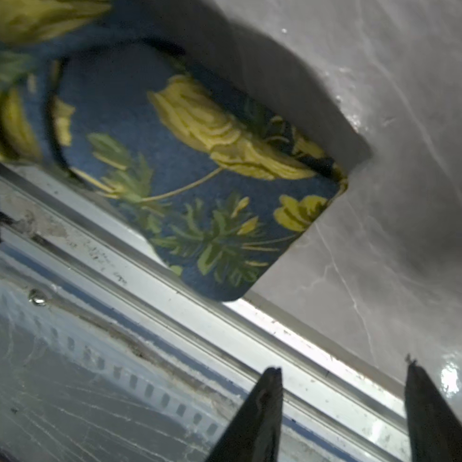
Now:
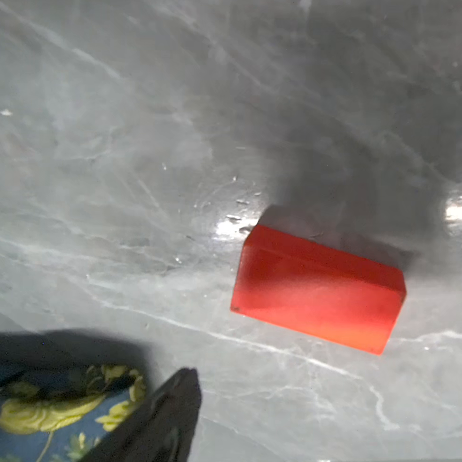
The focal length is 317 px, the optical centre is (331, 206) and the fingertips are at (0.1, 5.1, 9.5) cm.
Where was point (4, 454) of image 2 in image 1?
[137, 150]
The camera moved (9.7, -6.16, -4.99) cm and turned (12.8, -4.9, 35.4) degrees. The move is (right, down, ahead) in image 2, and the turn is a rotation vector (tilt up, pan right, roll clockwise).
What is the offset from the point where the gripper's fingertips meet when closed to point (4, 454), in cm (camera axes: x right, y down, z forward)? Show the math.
Same point in image 1: (137, 150)
Lens distortion: small
Without the rotation = (137, 150) rotated by (-12.8, 4.9, -35.4) degrees = (191, 330)
Parallax in x = 191 − 4 = 187 px
Pixels from centre = 191 − 331 = -140 px
Depth = (focal length × move right − pixels from centre × move ahead) / parallax = (317 × 9.7 − (-140) × (-4.99)) / 187 = (3074.9 − 698.6) / 187 = 2376.3 / 187 = 12.7 cm
Right of the camera ≈ -13.1 cm
Down from the camera ≈ 9.3 cm
From the fingertips = (right, down, depth) − fingertips = (-13.1, 9.3, 12.7) − (0.1, 5.1, 9.5) = (-13.2, 4.2, 3.2) cm
Would closing now pinch that exact spot? no
